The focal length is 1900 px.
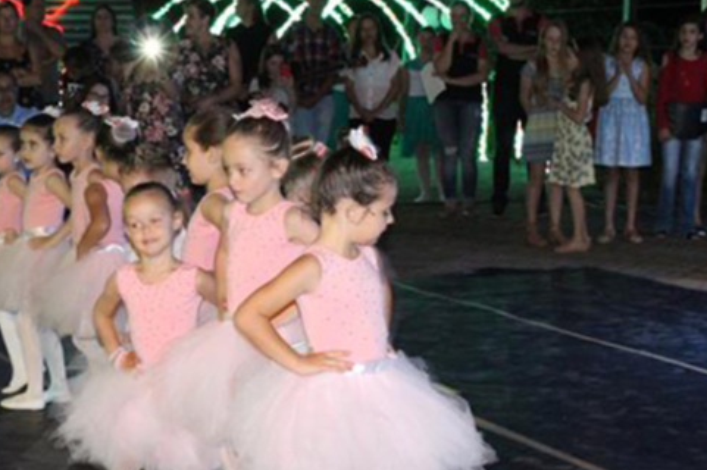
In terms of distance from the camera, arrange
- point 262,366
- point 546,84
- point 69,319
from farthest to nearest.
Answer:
1. point 546,84
2. point 69,319
3. point 262,366

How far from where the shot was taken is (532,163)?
13.6 metres

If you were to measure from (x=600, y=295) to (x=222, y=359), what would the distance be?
608cm

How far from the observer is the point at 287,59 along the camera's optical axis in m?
14.4

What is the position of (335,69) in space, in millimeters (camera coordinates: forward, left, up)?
(14737, 138, 1282)

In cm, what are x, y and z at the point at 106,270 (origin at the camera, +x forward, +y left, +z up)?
(719, 94, -14)

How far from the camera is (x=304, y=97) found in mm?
14641

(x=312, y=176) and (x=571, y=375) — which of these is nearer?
(x=312, y=176)

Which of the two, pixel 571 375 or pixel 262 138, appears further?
pixel 571 375

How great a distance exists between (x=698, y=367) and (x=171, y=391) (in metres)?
4.10

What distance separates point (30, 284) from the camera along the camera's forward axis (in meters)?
7.67

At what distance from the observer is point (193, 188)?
12515 mm

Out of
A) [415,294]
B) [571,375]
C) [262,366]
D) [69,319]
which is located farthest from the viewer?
[415,294]

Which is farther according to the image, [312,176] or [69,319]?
[69,319]

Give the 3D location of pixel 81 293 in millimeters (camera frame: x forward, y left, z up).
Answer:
(7142, 1030, -220)

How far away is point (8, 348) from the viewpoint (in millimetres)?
8413

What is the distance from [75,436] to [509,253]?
772 centimetres

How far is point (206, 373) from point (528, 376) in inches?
141

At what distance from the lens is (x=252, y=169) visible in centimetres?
538

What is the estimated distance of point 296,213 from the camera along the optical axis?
5.29 m

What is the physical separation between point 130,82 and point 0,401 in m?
3.36

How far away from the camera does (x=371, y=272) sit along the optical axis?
190 inches

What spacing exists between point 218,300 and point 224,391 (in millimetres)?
461
